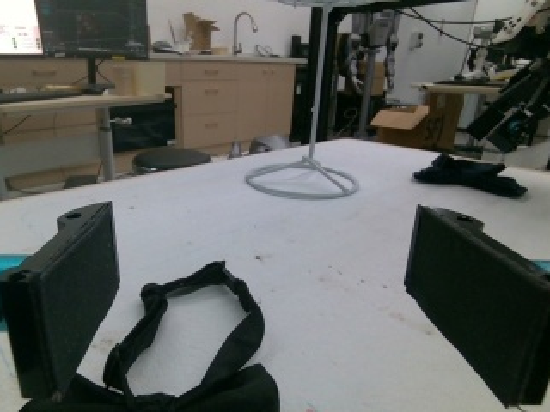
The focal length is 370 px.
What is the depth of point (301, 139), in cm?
341.5
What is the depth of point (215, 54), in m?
3.124
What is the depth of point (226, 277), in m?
0.242
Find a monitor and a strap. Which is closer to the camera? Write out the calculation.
Monitor: at (95, 30), depth ≈ 177.2 cm
Strap: at (239, 347), depth ≈ 17.1 cm
Comparison: 17.1 < 177.2
Closer: strap
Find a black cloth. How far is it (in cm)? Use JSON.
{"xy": [451, 170], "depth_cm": 47.1}
